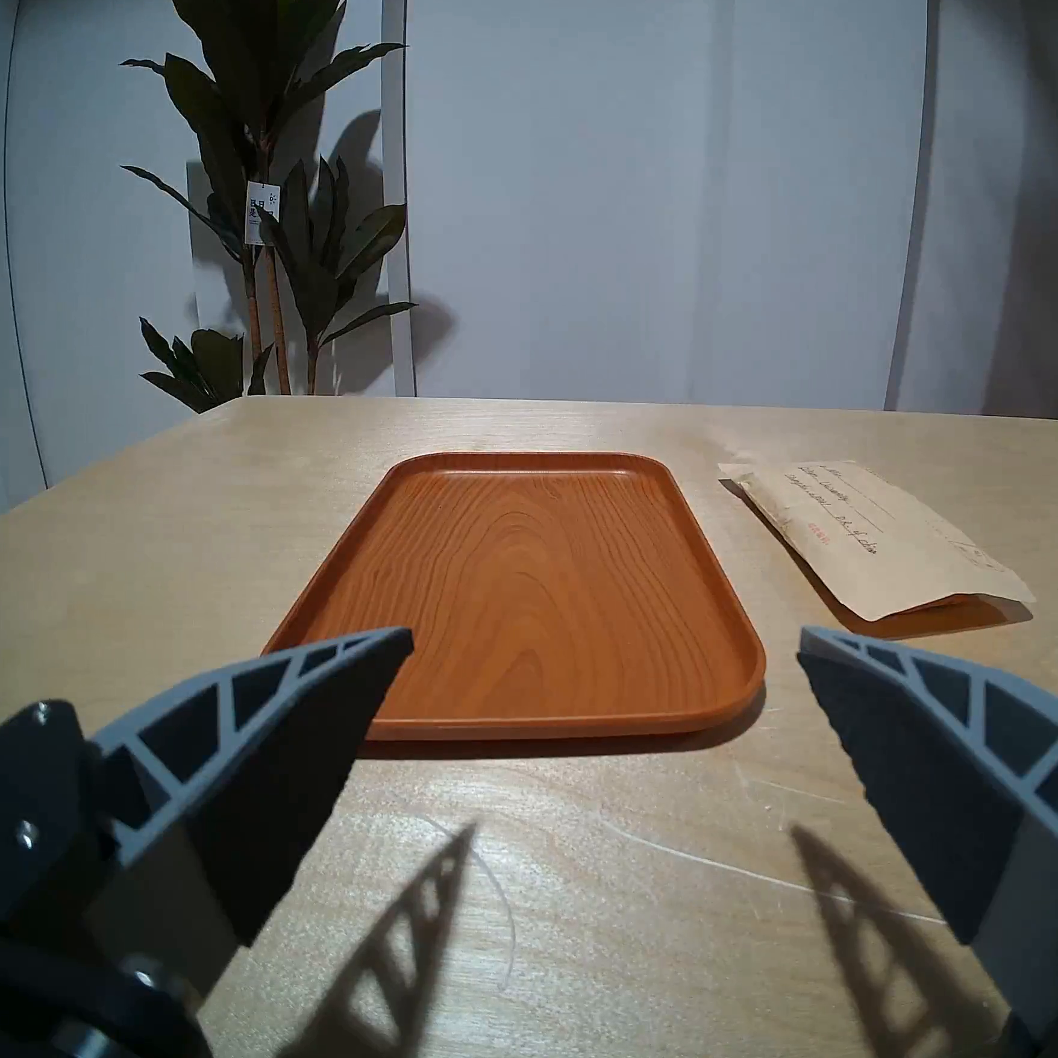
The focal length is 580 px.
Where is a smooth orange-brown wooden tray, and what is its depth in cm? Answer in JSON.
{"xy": [564, 597], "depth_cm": 24.4}
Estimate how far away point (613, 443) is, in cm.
45.2
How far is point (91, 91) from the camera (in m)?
1.282
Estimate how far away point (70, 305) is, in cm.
148.0
